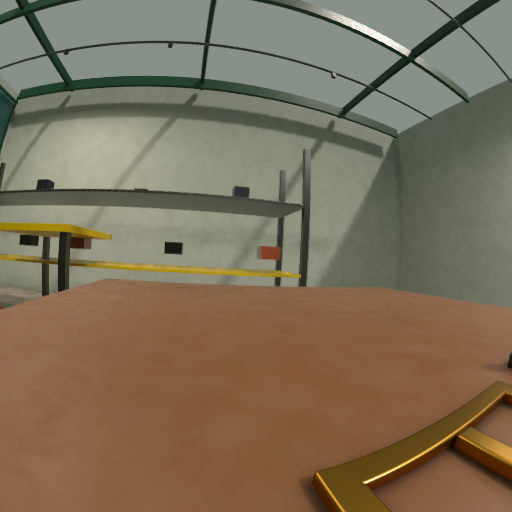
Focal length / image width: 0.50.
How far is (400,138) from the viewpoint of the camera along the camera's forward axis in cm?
516.3

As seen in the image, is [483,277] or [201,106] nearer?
[483,277]

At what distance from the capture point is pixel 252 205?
7.738 feet

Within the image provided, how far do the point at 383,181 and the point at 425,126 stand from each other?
173.0 centimetres

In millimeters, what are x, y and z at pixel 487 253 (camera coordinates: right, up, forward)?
(3972, 43, 3070)

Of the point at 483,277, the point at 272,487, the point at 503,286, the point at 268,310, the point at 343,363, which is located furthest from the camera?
the point at 483,277

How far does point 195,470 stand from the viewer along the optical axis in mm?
66

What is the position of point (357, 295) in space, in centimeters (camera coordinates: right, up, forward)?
(24.6, -9.6, 57.6)

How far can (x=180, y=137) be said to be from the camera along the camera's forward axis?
416.2 centimetres

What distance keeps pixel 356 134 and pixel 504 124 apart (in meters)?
3.353

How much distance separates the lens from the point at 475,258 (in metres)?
3.324

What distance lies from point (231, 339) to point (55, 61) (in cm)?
539.6

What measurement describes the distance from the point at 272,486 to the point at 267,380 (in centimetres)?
8.7

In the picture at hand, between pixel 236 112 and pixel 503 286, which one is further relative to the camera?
pixel 236 112

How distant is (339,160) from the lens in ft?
16.242

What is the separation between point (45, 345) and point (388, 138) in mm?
6971

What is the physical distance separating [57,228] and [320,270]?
440.3 cm

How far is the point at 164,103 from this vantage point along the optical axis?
4063mm

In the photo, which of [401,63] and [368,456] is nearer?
[368,456]

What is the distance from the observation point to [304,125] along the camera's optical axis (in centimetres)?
475.6

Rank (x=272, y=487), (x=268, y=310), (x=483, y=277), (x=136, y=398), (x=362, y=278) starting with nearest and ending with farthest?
(x=272, y=487), (x=136, y=398), (x=268, y=310), (x=483, y=277), (x=362, y=278)

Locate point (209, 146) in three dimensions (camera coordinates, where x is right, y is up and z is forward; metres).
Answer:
(-0.851, 2.004, 4.296)

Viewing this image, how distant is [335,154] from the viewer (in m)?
4.928
